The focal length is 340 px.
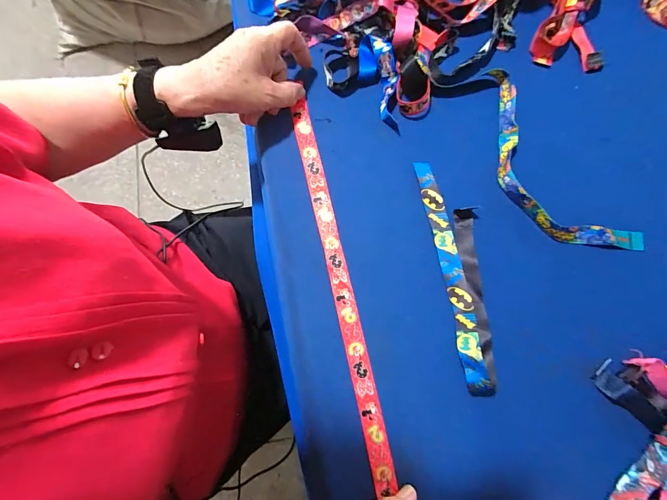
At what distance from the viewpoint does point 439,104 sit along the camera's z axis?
39.1cm

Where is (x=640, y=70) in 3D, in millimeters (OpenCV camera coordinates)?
(366, -214, 401)

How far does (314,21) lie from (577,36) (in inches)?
12.45

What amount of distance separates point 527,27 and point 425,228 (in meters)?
0.282

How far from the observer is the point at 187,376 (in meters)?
0.263

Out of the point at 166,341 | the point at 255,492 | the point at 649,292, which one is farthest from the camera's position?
the point at 255,492

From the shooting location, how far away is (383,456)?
305mm

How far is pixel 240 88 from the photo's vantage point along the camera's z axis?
12.65 inches

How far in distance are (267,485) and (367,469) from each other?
33.34 inches

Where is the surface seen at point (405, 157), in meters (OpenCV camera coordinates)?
(0.081, -0.104, 0.377)

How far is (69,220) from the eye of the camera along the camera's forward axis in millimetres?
215

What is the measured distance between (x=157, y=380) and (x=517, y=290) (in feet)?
1.207

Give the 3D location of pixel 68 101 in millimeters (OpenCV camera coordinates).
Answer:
(-259, -145, 329)

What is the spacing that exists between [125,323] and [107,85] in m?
0.241

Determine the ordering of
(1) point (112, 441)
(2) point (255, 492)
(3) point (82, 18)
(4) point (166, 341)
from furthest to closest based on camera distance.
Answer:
(3) point (82, 18)
(2) point (255, 492)
(4) point (166, 341)
(1) point (112, 441)

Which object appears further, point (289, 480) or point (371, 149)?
point (289, 480)

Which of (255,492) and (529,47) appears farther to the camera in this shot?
(255,492)

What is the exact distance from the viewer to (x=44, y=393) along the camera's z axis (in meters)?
0.185

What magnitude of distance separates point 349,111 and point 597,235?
0.973ft

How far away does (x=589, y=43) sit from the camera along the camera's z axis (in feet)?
1.335

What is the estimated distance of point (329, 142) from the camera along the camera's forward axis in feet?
1.275

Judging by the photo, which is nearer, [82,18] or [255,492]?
[255,492]

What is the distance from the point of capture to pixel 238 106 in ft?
1.098
